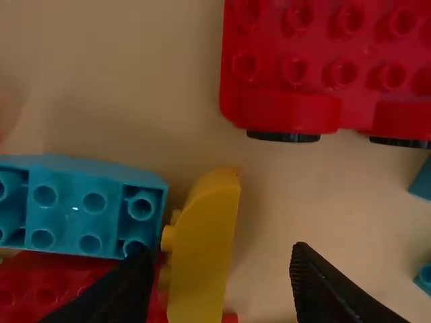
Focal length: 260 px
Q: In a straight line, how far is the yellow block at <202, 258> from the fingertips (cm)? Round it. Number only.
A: 1
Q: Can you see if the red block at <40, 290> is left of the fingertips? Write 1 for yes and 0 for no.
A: 1
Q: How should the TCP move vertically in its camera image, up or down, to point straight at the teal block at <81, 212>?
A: up
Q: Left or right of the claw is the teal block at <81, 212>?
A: left
